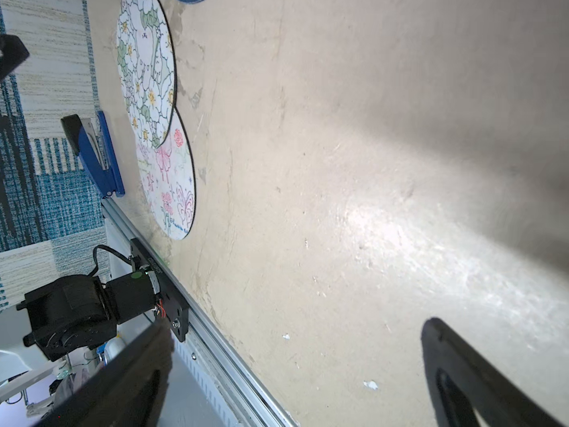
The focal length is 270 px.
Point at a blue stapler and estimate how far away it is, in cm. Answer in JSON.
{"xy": [99, 164], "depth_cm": 48.8}
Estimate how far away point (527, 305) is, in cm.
11.5
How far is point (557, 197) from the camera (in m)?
0.103
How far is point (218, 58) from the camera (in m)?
0.233
